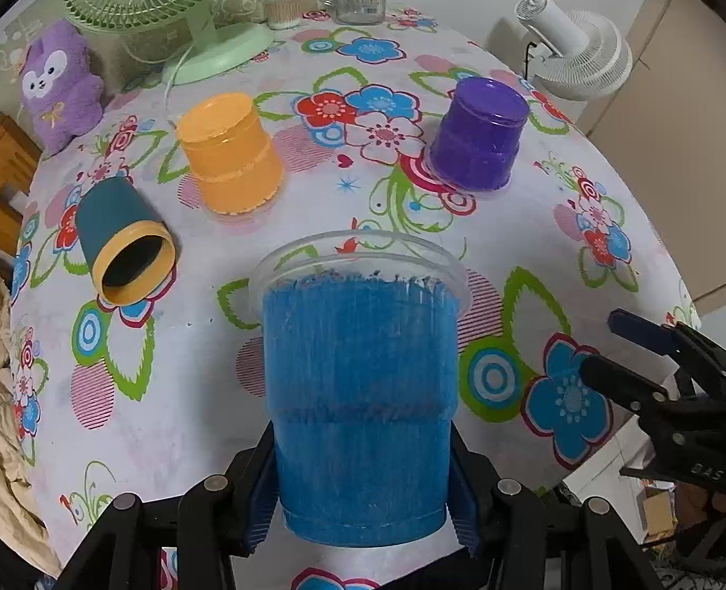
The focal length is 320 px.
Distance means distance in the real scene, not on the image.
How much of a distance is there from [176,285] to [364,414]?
198mm

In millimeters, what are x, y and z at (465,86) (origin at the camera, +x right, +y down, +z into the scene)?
(69, -144, 178)

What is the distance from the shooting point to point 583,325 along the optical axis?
20.3cm

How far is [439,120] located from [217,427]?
1.043 ft

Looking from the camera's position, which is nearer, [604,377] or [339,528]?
[339,528]

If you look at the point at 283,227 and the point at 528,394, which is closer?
the point at 528,394

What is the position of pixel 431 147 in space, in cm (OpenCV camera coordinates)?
(5.5, -12.2, 24.0)

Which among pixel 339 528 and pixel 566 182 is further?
pixel 566 182

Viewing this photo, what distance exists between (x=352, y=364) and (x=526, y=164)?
0.28m

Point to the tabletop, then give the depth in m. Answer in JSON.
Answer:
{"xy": [208, 381], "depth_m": 0.187}

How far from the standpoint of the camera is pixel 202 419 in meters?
0.18

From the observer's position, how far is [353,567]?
0.475 ft

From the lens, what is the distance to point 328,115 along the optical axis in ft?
0.90

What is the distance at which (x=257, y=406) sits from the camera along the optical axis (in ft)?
0.60

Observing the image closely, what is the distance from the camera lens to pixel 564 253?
22.5 centimetres

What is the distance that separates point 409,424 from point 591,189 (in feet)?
1.04

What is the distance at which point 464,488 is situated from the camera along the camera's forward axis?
7.2 centimetres

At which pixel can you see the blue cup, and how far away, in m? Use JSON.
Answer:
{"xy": [360, 408], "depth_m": 0.075}

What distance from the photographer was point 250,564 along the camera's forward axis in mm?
142
